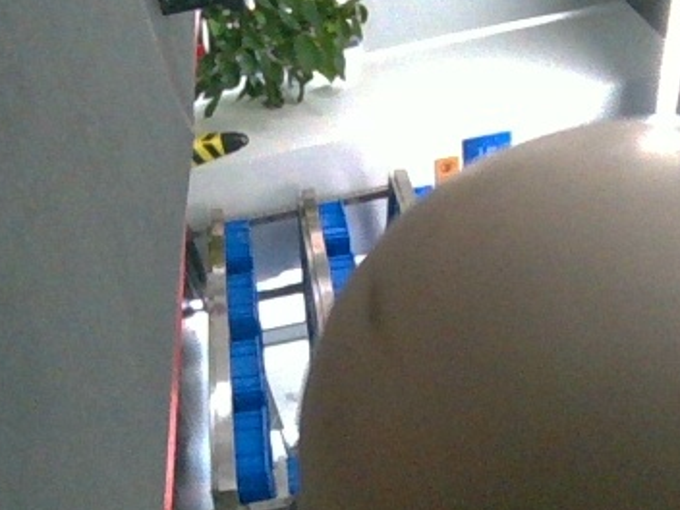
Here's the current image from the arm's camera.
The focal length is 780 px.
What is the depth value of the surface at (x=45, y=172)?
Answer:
60.9 centimetres or so.
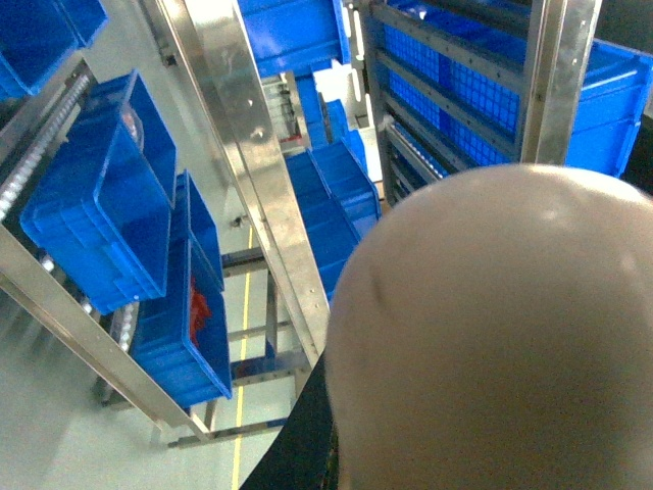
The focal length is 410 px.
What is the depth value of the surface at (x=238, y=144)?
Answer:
72.3 centimetres or so.
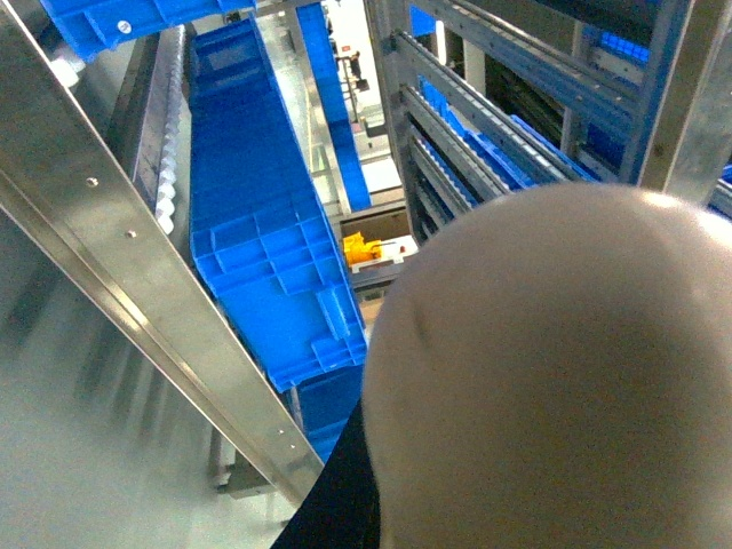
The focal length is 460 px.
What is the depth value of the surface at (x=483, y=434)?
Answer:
6.5 centimetres or so.
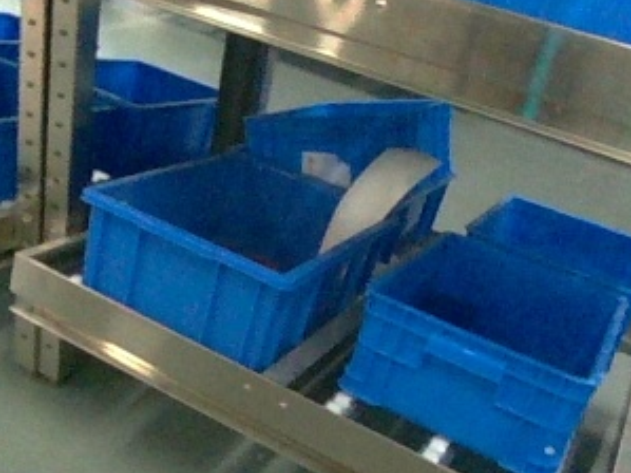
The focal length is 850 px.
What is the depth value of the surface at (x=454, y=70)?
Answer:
90.8 centimetres or so.
